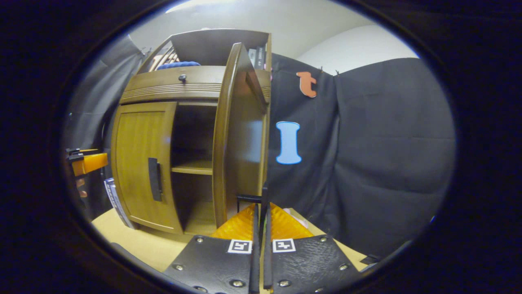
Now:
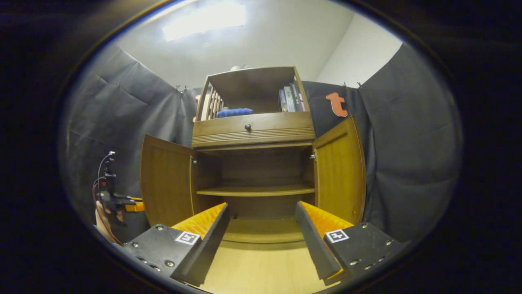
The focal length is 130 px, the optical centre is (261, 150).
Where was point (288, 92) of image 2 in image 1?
[252, 53]
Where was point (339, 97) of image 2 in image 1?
[311, 77]
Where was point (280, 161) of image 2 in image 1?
hidden
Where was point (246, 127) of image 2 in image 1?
[181, 78]
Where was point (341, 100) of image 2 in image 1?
[313, 81]
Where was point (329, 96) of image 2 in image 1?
[300, 74]
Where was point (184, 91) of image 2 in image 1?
[146, 53]
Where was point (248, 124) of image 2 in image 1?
[184, 75]
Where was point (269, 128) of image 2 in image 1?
[209, 81]
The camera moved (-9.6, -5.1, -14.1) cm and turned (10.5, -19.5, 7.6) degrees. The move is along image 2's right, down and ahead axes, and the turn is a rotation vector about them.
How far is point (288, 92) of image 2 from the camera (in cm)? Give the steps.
In image 1: (252, 53)
Lens distortion: too large to triangulate
Depth by eye ~ 72.2 cm
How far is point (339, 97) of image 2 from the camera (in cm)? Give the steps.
In image 1: (311, 77)
Lens distortion: too large to triangulate
Depth by eye ~ 100.1 cm
